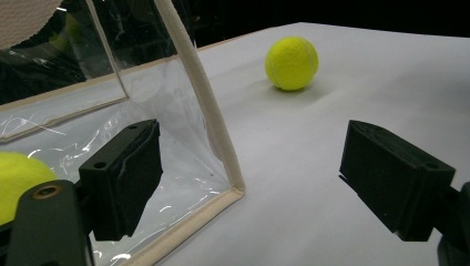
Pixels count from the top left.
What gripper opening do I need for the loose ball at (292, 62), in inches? Approx. 2.6 inches.
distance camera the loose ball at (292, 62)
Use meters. Approx. 0.286 meters.
